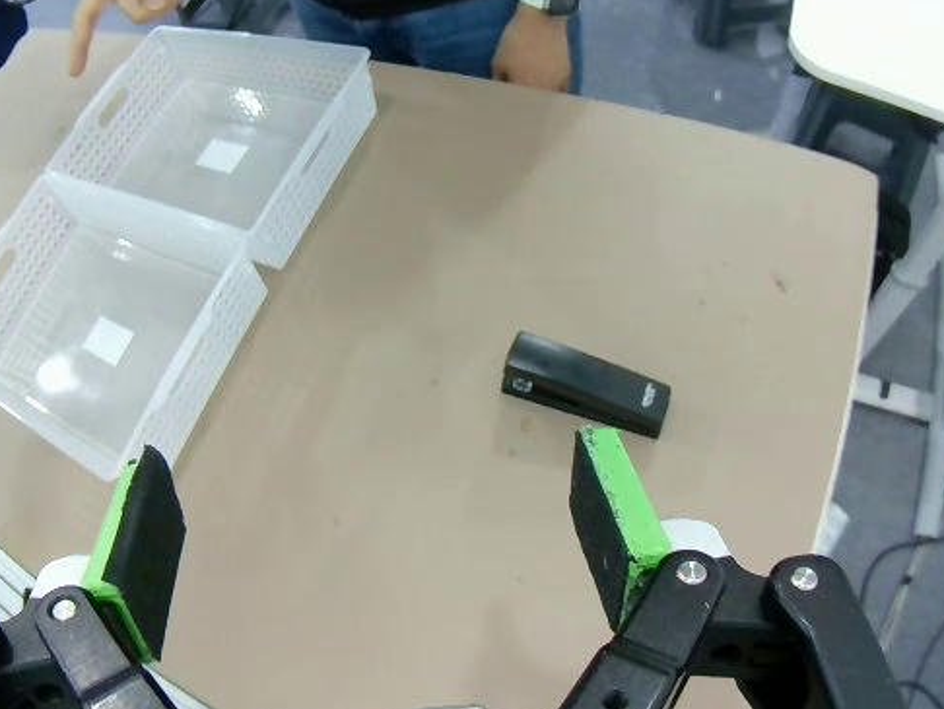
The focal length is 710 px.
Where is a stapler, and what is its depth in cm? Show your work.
Pixel: (589, 383)
Endpoints: (505, 359), (665, 412)
Apparent span = sqrt((665 - 505)^2 + (412 - 359)^2) = 169 px
Actual span: about 11.3 cm
Distance = focal length * actual span / apparent span = 710 * 11.3 / 169 = 47.5 cm
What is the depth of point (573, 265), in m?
0.549
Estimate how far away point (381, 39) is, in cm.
84.5
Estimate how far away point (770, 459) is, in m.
0.446
